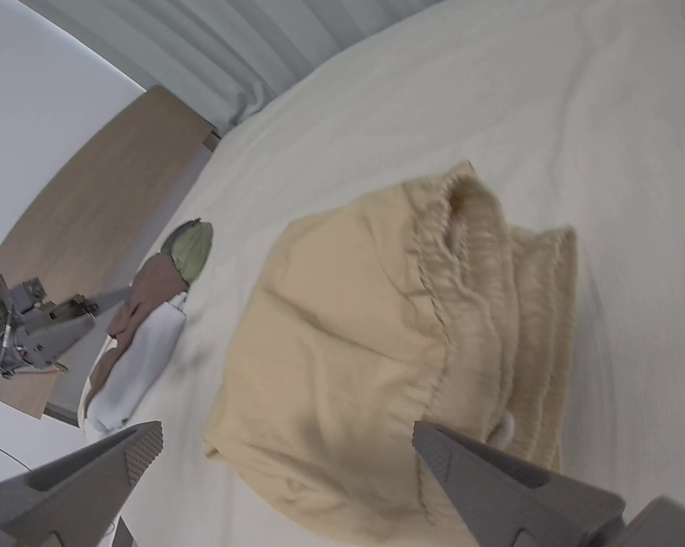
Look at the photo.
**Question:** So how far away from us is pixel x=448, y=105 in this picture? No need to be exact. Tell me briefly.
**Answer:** The camera sees pixel x=448, y=105 at a depth of 12 inches.

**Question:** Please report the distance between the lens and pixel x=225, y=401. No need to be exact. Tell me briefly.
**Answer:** The camera depth at pixel x=225, y=401 is 7 inches.

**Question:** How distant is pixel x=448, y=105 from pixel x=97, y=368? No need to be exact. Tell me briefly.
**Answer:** As the crow flies, pixel x=97, y=368 to pixel x=448, y=105 is 30 inches.

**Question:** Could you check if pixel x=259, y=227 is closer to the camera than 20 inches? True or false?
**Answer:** True.

